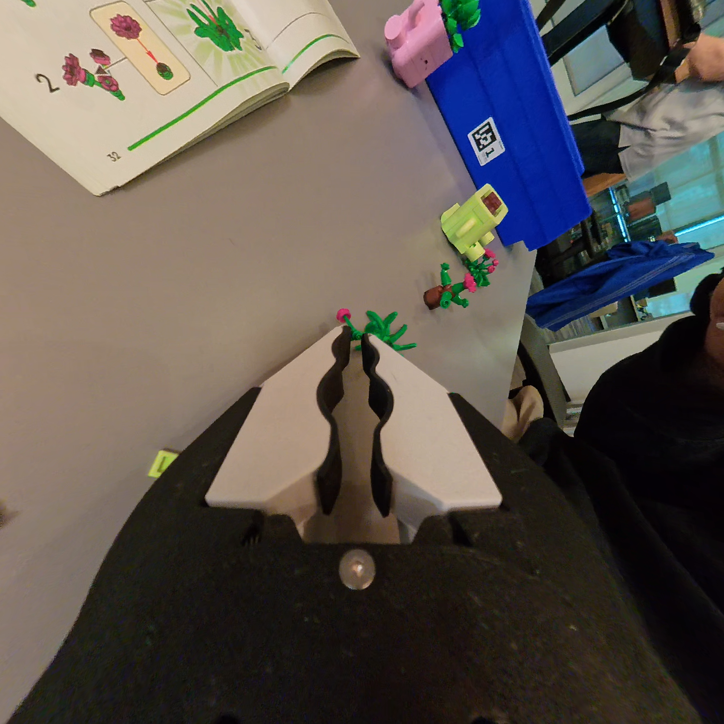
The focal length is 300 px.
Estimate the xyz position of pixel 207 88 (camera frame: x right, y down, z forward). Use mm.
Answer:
(-65, -115, 128)

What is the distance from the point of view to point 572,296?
172.1 cm

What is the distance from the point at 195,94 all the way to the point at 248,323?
0.096 meters

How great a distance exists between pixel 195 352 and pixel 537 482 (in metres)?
0.115

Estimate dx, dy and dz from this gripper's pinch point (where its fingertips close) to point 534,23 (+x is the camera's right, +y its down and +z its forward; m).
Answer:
(0.236, -0.448, 0.262)

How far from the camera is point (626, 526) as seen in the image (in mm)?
242

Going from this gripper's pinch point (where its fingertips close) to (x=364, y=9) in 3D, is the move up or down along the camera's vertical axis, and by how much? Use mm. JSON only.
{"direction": "up", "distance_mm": 313}

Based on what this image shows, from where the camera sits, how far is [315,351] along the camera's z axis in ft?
0.376

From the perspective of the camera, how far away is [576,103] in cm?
491.8

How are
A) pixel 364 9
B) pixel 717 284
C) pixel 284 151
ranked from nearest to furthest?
pixel 284 151 < pixel 717 284 < pixel 364 9

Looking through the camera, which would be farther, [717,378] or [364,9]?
[364,9]

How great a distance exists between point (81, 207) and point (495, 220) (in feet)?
0.937

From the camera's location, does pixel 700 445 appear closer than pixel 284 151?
No

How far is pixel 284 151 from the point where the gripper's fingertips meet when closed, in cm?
11.3

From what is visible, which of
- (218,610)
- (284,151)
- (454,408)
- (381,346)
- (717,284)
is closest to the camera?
(218,610)

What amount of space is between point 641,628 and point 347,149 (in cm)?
37.9

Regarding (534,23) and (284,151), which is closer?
(284,151)

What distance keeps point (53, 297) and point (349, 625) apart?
0.114 m

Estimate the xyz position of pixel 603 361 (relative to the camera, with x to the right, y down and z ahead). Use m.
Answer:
(2.154, -0.008, 2.714)

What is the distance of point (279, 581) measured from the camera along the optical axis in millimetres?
49

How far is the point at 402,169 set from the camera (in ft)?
0.875

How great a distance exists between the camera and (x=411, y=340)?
0.218 meters

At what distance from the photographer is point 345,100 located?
0.226 meters

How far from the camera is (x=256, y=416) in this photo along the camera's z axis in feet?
0.280

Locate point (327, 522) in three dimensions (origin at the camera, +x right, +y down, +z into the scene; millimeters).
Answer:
(-16, 72, 137)

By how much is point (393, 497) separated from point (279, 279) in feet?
0.376

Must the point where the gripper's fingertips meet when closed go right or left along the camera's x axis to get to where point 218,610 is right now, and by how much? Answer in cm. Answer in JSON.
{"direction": "left", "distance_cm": 2.1}
